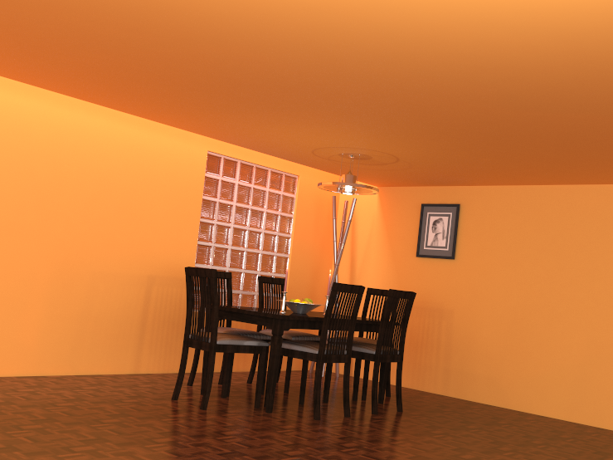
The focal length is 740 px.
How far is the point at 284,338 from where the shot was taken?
5175 mm

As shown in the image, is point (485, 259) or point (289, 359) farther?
point (485, 259)

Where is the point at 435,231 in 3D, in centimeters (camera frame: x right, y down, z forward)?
(108, 1, 619)

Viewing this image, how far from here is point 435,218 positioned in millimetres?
6207

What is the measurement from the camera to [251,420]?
13.0 ft

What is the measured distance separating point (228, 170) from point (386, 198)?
1.52m

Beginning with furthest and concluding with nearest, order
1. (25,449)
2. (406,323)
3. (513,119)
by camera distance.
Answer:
(406,323) → (513,119) → (25,449)

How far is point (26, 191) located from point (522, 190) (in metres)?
3.63

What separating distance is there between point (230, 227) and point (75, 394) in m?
2.13

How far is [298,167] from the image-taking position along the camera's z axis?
21.2 feet

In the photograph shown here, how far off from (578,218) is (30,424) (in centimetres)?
403

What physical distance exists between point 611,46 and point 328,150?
267 cm

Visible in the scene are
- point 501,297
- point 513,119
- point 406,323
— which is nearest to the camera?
point 513,119

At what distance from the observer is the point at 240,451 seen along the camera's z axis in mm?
3224

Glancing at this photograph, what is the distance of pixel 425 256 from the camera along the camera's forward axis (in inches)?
245

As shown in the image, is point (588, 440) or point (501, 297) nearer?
point (588, 440)

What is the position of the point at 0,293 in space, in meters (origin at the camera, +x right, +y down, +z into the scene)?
(-1.88, 0.39, 4.44)

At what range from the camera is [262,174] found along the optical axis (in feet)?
20.2

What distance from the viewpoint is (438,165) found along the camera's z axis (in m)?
5.30

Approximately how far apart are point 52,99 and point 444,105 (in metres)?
2.51

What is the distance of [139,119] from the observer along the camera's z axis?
17.0 ft

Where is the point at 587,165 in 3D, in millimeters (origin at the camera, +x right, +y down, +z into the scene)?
(1785, -406, 4765)

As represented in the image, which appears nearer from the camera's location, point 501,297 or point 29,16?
point 29,16
